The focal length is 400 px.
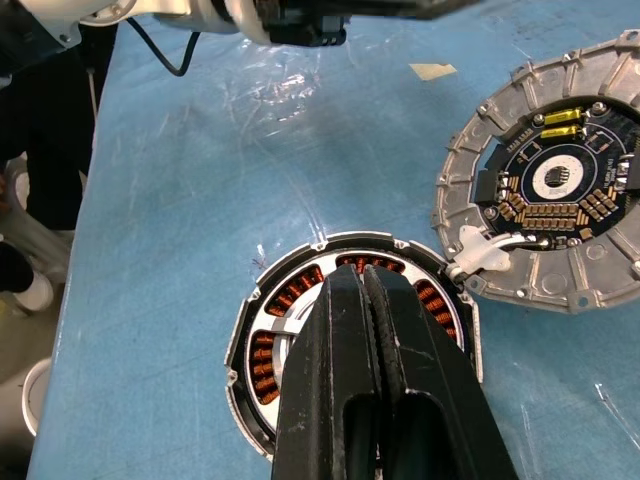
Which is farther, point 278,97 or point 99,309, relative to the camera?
point 278,97

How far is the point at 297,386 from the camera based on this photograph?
65 millimetres

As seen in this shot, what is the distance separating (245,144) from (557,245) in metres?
0.224

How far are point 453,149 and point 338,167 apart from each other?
10.0cm

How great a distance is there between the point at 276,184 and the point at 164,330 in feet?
0.365

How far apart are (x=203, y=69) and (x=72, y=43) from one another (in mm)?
180

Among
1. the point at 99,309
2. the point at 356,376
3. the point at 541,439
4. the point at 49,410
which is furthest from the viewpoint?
the point at 99,309

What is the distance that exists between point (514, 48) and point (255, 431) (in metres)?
0.310

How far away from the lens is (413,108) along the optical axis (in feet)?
0.893

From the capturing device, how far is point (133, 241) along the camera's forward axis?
26.1cm

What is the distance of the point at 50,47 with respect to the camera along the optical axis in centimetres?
22.4

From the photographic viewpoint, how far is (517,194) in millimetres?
142

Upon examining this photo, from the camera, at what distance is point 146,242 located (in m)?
0.256

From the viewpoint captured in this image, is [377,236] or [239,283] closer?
[377,236]

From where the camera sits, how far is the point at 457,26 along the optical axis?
0.329m

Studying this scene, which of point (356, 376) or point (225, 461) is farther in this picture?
point (225, 461)

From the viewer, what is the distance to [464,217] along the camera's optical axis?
0.152 meters

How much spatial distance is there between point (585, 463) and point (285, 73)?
0.330 m

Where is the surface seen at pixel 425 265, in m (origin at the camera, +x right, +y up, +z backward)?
(0.044, -0.009, -0.158)

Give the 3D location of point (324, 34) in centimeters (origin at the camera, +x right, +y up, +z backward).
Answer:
(0.4, 10.2, -19.3)

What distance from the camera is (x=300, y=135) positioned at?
28.3cm

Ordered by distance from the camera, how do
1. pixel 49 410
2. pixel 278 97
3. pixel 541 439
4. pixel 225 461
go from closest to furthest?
pixel 541 439
pixel 225 461
pixel 49 410
pixel 278 97

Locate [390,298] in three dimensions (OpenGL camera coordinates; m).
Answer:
(0.015, -0.011, -0.077)
